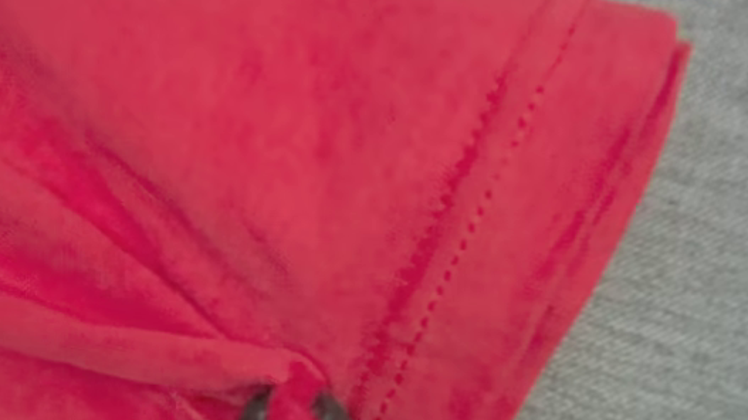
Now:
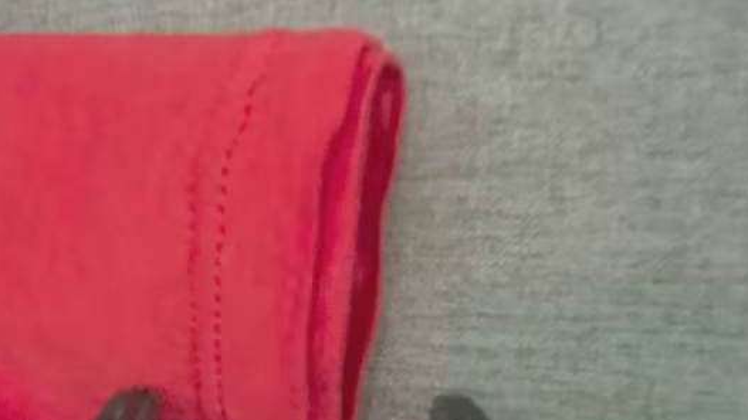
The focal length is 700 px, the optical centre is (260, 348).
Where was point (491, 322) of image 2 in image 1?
[674, 322]
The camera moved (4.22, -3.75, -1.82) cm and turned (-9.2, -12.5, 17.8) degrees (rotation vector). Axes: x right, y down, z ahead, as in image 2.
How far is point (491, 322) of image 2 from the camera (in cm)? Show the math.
Match in image 1: (674, 322)
Lens distortion: small
Corrected for the turn = (674, 322) rotated by (9.2, 12.5, -17.8) degrees = (879, 12)
Shift in x = 879 − 491 = 388 px
Pixels from centre = 879 − 260 = 619 px
Depth = (focal length × move right − pixels from centre × move ahead) ÷ shift = (700 × 4.22 − 619 × (-1.82)) ÷ 388 = (2954 − (-1126.58)) ÷ 388 = 4080.58 ÷ 388 = 10.5 cm
